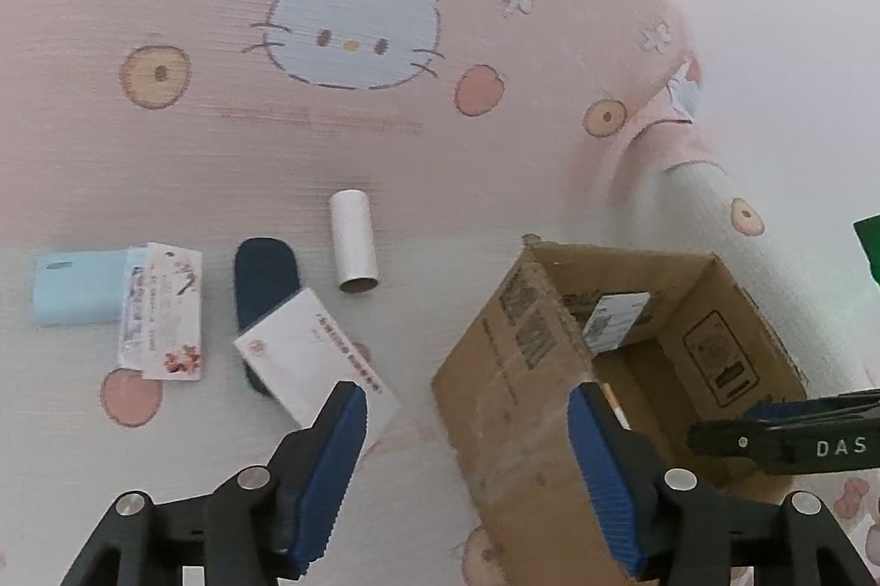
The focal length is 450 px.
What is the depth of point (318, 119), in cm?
41.9
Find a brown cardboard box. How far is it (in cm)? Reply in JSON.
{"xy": [700, 356], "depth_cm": 46.8}
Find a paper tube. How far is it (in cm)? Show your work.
Position in the image: (355, 250)
Edge pixels: (346, 190), (360, 291)
Span in pixels = √((360 − 346)² + (291 − 190)²) = 102 px
Physical span ≈ 10.7 cm
Distance = focal length × physical span ÷ span in pixels = 450 × 10.7 ÷ 102 = 47.2 cm
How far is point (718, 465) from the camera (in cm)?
43.2
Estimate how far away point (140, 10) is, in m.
0.255
